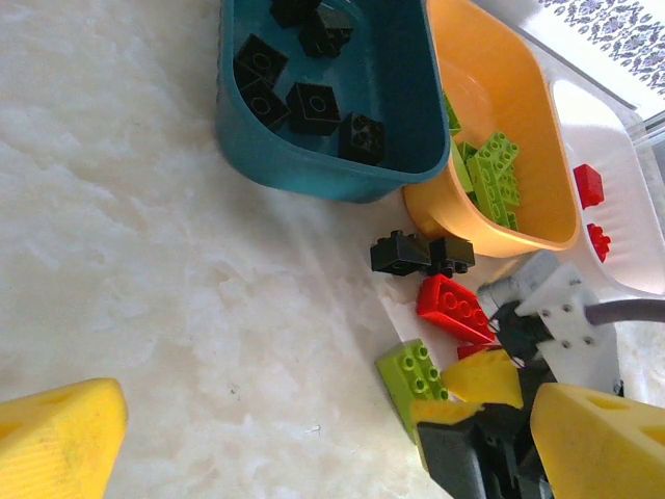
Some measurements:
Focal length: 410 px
Estimate the camera's range to the surface at 70,103. Answer in mm.
About 236 mm.
Estimate the camera's range to the surface at 482,189. Answer in mm.
About 341 mm.
Estimate the camera's range to the surface at 398,397. Answer in mm.
About 274 mm.
